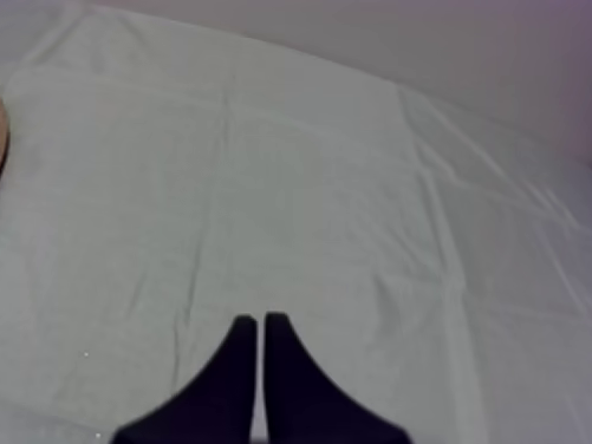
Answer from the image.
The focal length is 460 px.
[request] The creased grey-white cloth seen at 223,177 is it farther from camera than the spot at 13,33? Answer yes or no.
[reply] no
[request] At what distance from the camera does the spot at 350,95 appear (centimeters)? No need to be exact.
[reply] That's 56 cm.
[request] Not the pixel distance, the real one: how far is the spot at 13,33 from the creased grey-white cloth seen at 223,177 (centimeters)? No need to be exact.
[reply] It comes to 36 cm.
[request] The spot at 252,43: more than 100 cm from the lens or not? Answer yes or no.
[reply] no
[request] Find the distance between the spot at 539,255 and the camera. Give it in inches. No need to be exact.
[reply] About 18 in.
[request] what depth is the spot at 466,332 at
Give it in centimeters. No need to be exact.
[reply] Its depth is about 35 cm.
